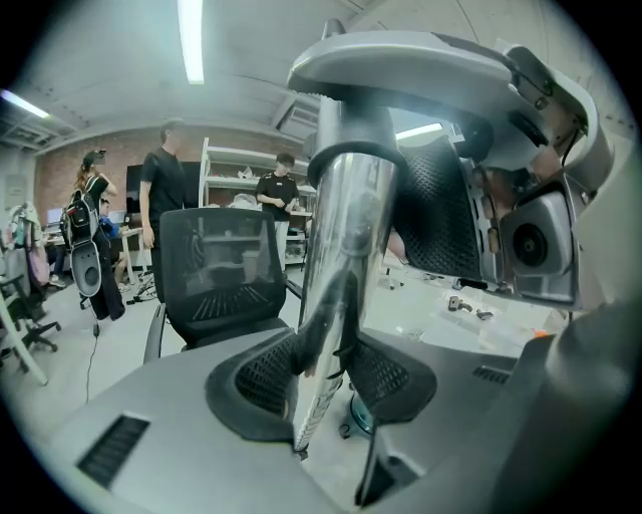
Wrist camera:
how far away is the point at (412,314) from the camera in this shot
Answer in metres. Format: JSON
=> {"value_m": 1.75}
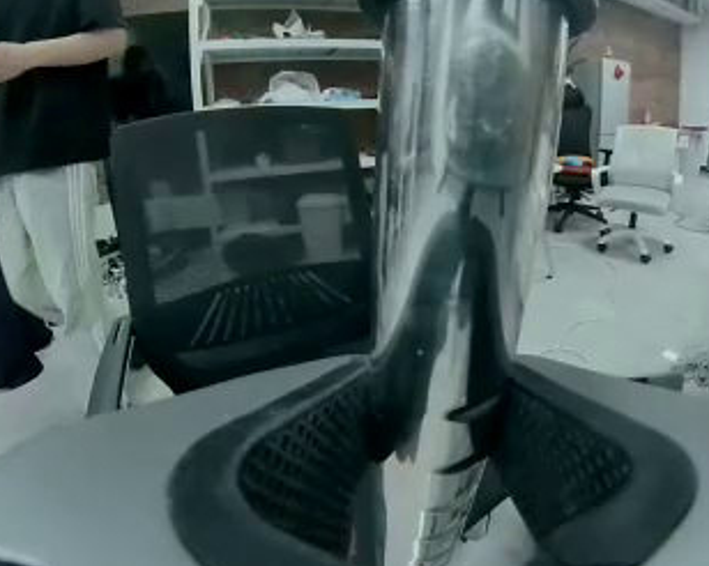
how far away is the point at (357,217) from the camera in this shot
Answer in metres. Format: JSON
=> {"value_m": 0.75}
